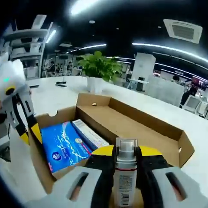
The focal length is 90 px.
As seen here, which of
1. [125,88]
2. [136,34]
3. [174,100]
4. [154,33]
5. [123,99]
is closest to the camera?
[123,99]

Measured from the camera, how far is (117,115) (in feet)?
0.943

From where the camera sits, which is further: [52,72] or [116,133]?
[52,72]

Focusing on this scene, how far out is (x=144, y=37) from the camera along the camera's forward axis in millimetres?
2451

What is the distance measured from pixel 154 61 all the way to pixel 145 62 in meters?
0.512

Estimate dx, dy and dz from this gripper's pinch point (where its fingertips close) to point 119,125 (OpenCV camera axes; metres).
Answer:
(-0.002, -0.005, 0.094)

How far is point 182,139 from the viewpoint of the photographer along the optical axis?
0.508ft

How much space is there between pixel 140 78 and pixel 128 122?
5.295 meters

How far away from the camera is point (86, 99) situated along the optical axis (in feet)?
0.957

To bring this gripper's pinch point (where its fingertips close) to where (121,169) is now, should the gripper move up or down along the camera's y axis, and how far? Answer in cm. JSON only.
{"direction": "down", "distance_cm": 2.1}

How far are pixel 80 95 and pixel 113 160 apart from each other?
22.4 cm

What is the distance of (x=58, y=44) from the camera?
13.484 feet

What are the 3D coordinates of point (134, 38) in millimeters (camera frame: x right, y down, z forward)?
(1031, -2611, 2735)

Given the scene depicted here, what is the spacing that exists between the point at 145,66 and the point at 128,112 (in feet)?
17.196

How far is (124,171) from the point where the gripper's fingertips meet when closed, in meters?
0.047

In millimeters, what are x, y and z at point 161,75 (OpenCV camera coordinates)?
(3073, -1628, 4068)

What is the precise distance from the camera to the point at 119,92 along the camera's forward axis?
883 millimetres

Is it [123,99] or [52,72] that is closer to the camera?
[123,99]

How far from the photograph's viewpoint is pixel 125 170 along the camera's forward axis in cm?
8.5

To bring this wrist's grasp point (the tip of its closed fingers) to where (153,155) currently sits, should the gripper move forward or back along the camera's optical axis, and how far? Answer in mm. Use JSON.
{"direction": "back", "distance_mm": 51}

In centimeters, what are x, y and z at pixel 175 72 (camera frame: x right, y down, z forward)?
(369.1, -175.8, 355.6)

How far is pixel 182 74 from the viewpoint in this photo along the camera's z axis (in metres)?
3.298

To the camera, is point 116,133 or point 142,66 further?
point 142,66

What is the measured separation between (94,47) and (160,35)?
146.69 inches

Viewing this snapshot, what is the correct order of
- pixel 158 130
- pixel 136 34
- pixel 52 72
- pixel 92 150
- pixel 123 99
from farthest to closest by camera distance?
pixel 52 72
pixel 136 34
pixel 123 99
pixel 158 130
pixel 92 150

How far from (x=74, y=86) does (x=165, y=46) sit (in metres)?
3.594

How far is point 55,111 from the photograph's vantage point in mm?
392
